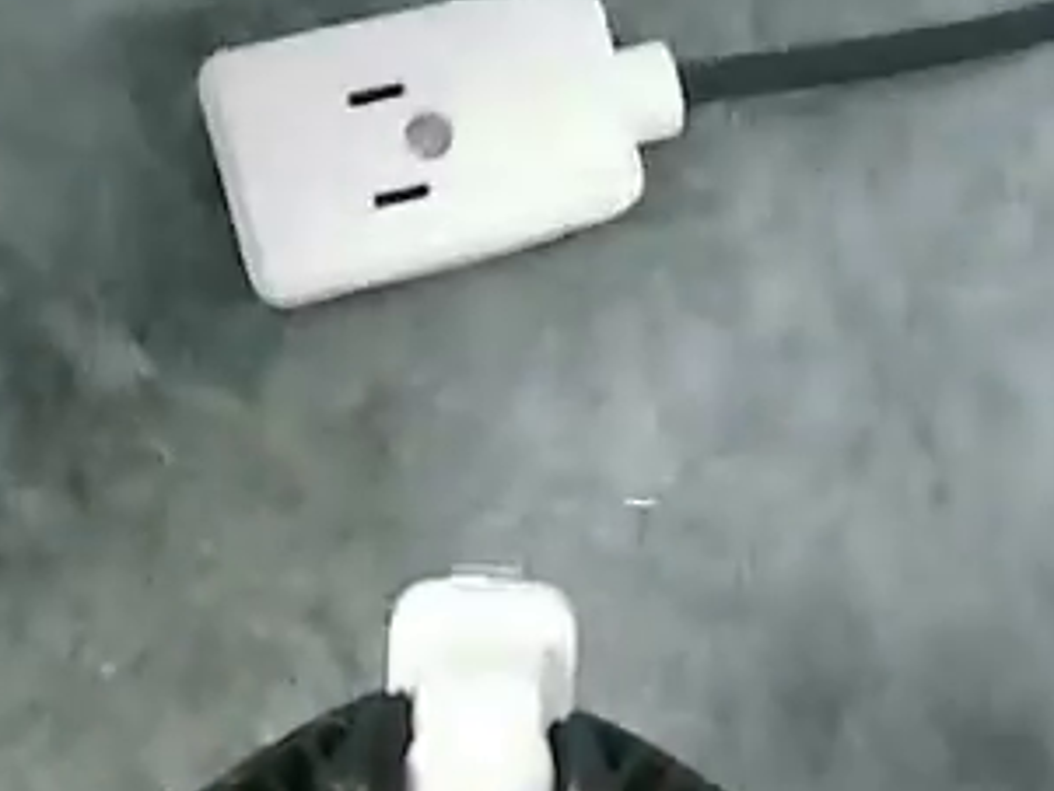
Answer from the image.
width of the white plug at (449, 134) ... 30 mm
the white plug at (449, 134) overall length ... 57 mm
